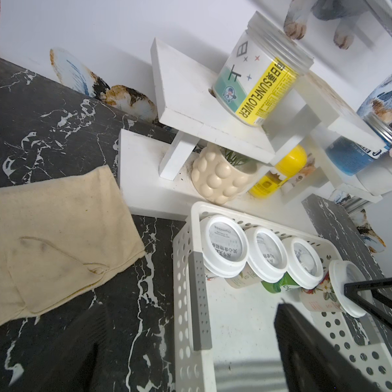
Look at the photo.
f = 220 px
Input: camera distance: the spot at pixel (41, 100) less than the glove at (5, 253)? Write 1 for yes and 0 for no.
Output: 0
Input: distance camera the spot at pixel (126, 218)
Give it in millimetres.
Output: 275 millimeters
Input: Along the viewing direction, how far away is the spot at pixel (346, 199), in millimetres?
Output: 800 millimeters
Input: How far is the glove at (5, 253) away from the spot at pixel (147, 178), in millimetres?
Output: 187 millimeters
Input: Looking at this photo, what's the depth of the spot at pixel (390, 321), in millimetres?
Output: 257 millimeters
Input: Report the point-to-point distance between the spot at pixel (291, 66) and the spot at pixel (346, 199). Give it in millimetres.
Output: 739 millimeters
Input: ok so the spot at pixel (147, 178) and the spot at pixel (291, 66), which one is further away from the camera in this shot
Output: the spot at pixel (147, 178)
Input: Could you estimate how far the spot at pixel (250, 233) is from the camera, in millimetres?
Output: 288 millimeters
